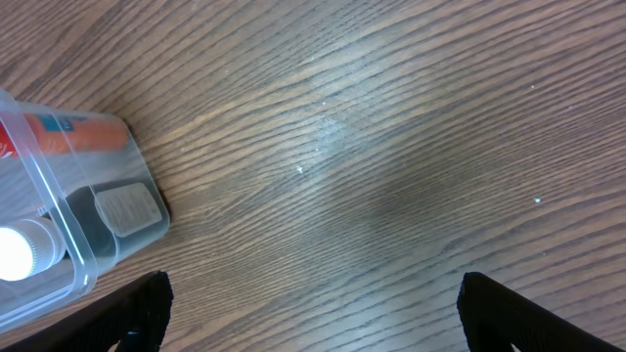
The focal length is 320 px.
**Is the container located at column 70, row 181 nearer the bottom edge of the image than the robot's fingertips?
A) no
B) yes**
A

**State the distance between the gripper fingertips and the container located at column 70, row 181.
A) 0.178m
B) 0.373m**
A

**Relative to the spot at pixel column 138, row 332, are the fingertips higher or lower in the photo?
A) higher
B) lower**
A

